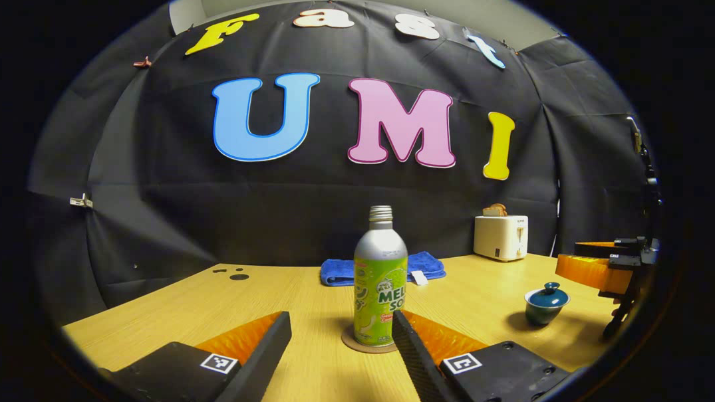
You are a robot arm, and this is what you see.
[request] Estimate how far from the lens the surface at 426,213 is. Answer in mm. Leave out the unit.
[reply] 643
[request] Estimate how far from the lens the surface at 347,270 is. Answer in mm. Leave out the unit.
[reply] 507
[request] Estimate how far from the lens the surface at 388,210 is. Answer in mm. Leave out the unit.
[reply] 225
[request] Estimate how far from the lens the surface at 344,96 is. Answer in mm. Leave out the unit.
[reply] 537
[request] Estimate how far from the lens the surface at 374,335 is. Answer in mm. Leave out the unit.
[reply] 196
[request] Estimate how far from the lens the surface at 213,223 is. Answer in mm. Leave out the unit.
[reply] 508
